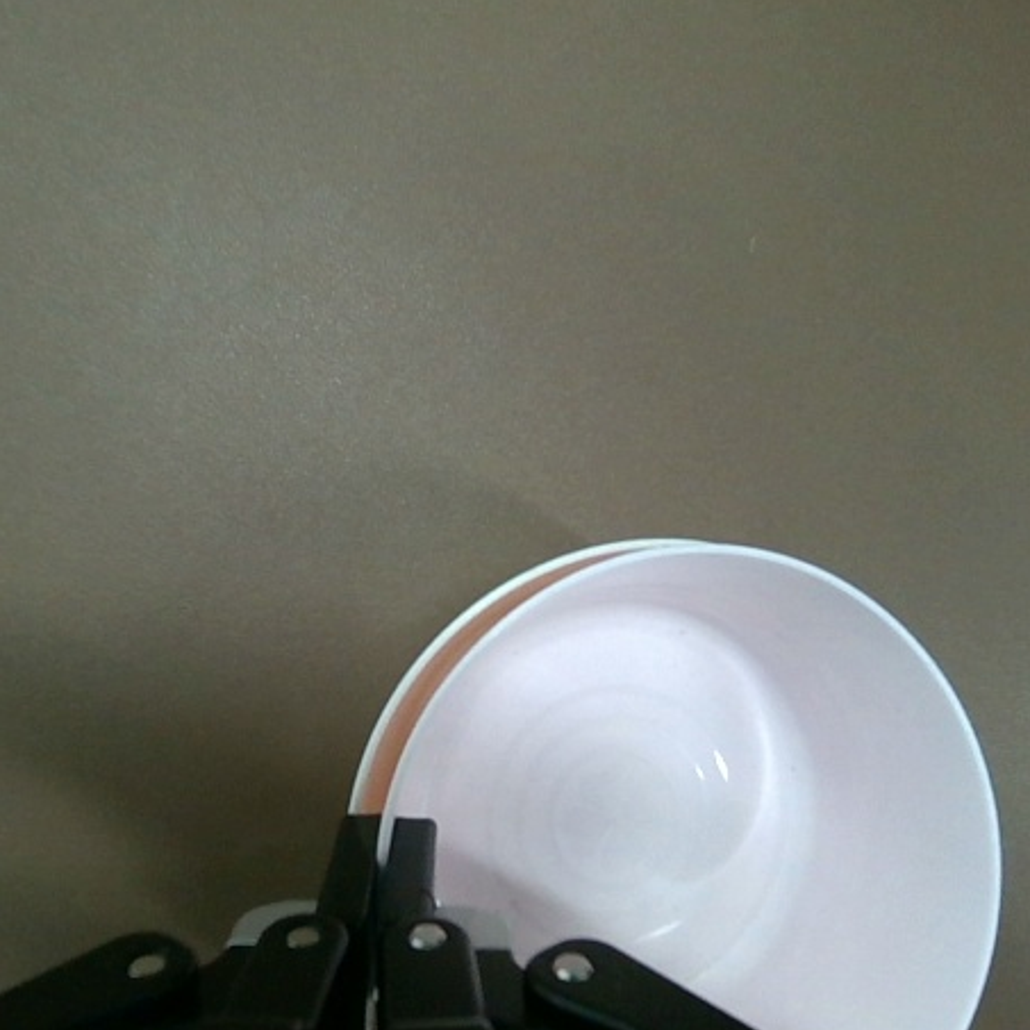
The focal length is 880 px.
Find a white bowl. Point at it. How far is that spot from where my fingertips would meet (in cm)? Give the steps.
Where the fingertips would meet: pixel (386, 870), depth ≈ 16.4 cm
White bowl: pixel (690, 756), depth ≈ 18.8 cm
Forward = object depth - fingertip depth = 18.8 - 16.4 = 2.4 cm
Right of the fingertips ≈ 6.4 cm
Down from the fingertips ≈ -1.5 cm
Distance = sqrt(forward^2 + right^2 + down^2) = sqrt(2.4^2 + 6.4^2 + (-1.5)^2) = 7.0 cm
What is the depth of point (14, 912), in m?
0.189
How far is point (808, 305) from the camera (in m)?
0.207
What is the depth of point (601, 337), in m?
0.201
